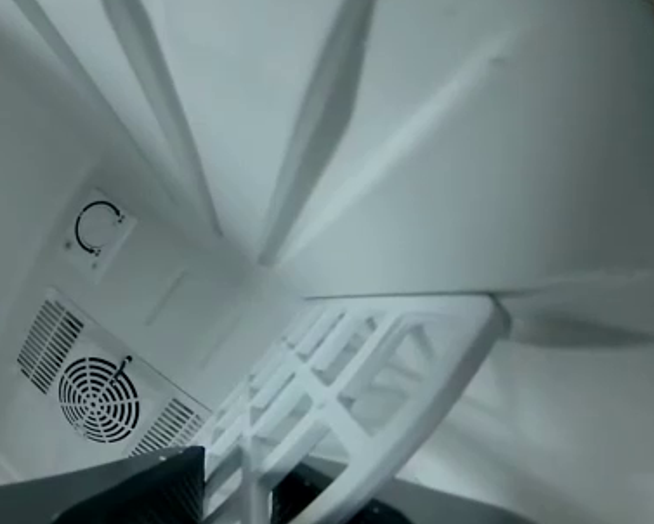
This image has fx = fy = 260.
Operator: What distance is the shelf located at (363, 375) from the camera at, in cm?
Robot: 8.7 centimeters
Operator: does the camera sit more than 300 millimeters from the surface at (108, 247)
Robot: No
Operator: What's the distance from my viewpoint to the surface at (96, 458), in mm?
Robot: 131 millimeters
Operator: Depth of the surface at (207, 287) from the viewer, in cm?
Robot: 18.8 centimeters
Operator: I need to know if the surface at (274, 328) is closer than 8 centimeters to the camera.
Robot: No
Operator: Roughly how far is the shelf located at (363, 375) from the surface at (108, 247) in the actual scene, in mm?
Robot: 211 millimeters
